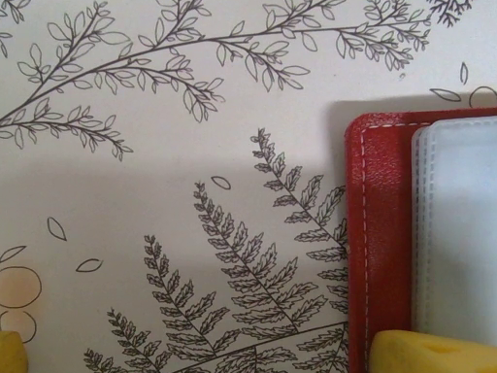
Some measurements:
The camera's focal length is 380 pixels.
how much to nudge the hand left or right for the red stitched cover @ <378, 139>
In meters, please. Leave out the unit. Positive means left.
=> -0.039
Tell me the along-axis distance from the gripper's tips to the red stitched cover @ <378, 139>. In meters, please. Leave out the unit.
=> 0.017
left or right for the card holder @ <461, 157>
=> right
what's the forward distance to the card holder @ <461, 157> from the fingertips along the gripper's pointing direction
In meters, please. Leave out the unit.
=> 0.010
